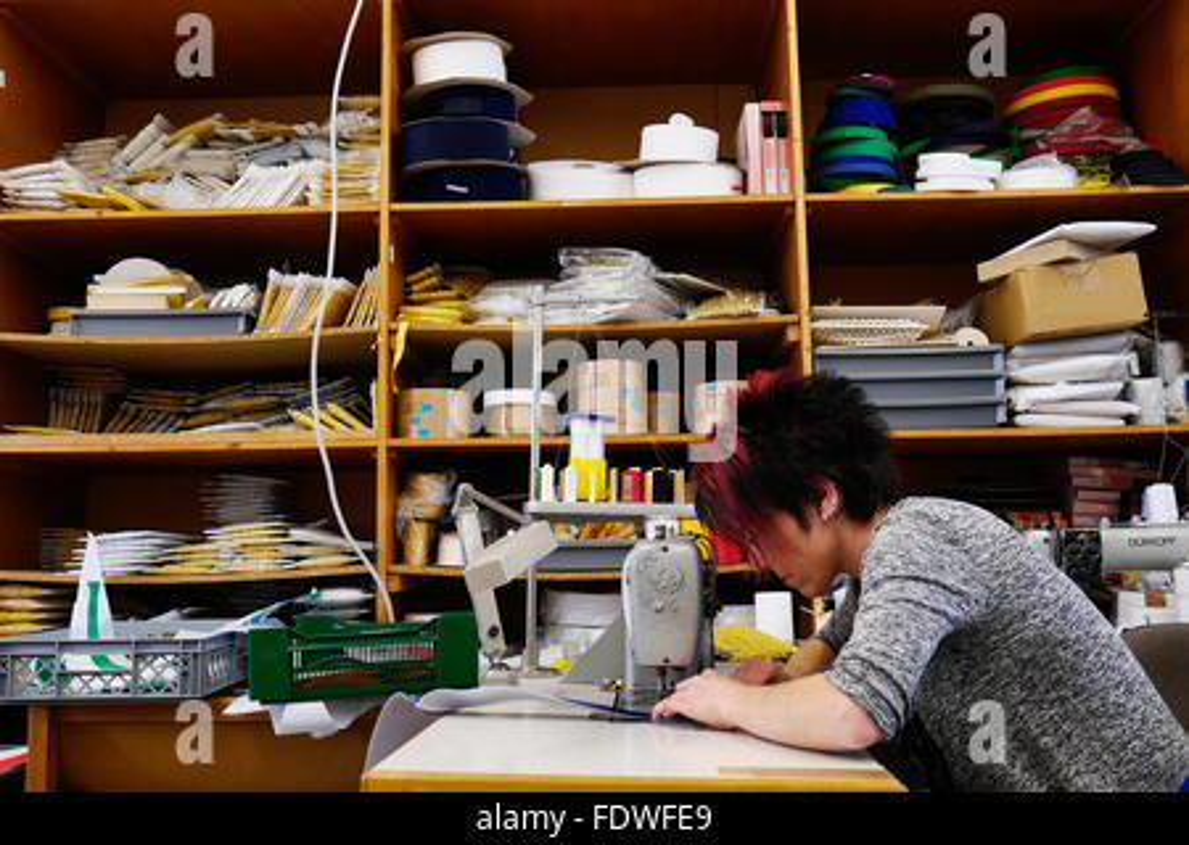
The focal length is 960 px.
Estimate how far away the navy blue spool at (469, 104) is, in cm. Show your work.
Opposite edges: (408, 104), (519, 107)
True size ≈ 31.8 cm
Size in pixels = √((519 − 408)² + (107 − 104)²) = 111 px
Depth = focal length × true size / size in pixels = 960 × 31.8 / 111 = 275.0 cm
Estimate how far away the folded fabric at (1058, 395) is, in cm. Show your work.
Opposite edges: (1009, 400), (1124, 386)
True size ≈ 30.4 cm
Size in pixels = √((1124 − 1009)² + (400 − 386)²) = 116 px
Depth = focal length × true size / size in pixels = 960 × 30.4 / 116 = 251.6 cm
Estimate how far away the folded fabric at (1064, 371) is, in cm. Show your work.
Opposite edges: (1008, 374), (1136, 364)
True size ≈ 33.7 cm
Size in pixels = √((1136 − 1008)² + (374 − 364)²) = 128 px
Depth = focal length × true size / size in pixels = 960 × 33.7 / 128 = 252.8 cm
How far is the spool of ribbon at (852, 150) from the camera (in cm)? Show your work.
Opposite edges: (818, 150), (896, 151)
True size ≈ 21.9 cm
Size in pixels = √((896 − 818)² + (151 − 150)²) = 78 px
Depth = focal length × true size / size in pixels = 960 × 21.9 / 78 = 269.5 cm
